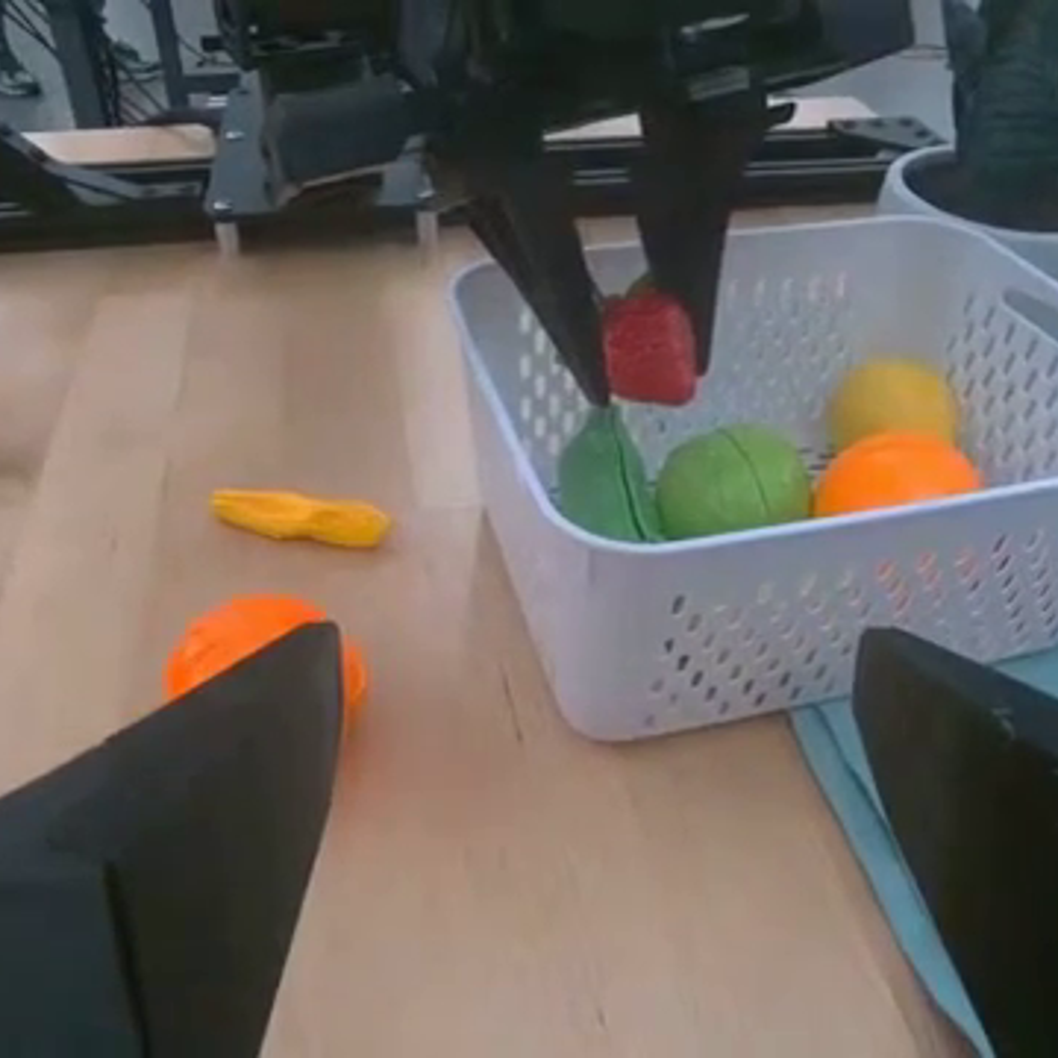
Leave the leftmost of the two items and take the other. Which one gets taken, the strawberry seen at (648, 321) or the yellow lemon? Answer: The yellow lemon.
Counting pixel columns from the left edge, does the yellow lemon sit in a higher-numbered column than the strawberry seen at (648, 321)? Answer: Yes.
